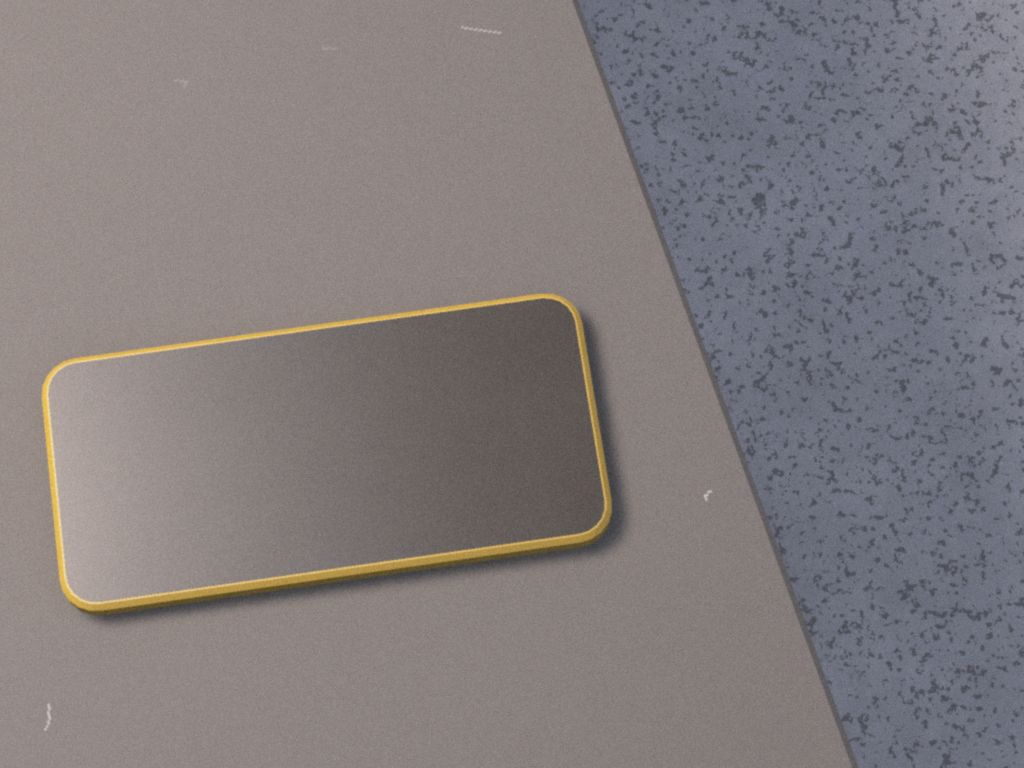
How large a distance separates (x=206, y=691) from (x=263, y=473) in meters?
0.062

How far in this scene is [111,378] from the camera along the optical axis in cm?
80.5

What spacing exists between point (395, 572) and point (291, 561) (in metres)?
0.029

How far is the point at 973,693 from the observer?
139.9 centimetres

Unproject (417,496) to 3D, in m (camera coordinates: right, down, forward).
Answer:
(-0.026, 0.031, 0.794)

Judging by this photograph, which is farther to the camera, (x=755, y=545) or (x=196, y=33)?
(x=196, y=33)

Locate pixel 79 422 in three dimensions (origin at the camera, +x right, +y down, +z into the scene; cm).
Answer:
(-12.0, 1.1, 80.1)

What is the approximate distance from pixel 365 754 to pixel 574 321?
0.441 feet

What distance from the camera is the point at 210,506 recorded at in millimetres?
793

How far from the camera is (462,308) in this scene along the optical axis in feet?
2.664

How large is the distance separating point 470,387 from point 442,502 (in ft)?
0.112

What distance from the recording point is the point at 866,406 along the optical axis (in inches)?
57.00

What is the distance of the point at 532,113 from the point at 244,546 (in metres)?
0.155

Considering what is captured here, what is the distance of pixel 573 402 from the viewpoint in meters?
0.802

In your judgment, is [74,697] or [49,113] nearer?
[74,697]

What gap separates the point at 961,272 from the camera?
1.471 metres

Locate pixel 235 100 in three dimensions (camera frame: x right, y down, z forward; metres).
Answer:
(-0.081, -0.083, 0.842)

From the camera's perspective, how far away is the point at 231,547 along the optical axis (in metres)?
0.789

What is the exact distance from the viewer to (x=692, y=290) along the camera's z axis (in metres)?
1.469

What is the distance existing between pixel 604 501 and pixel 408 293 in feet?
0.279
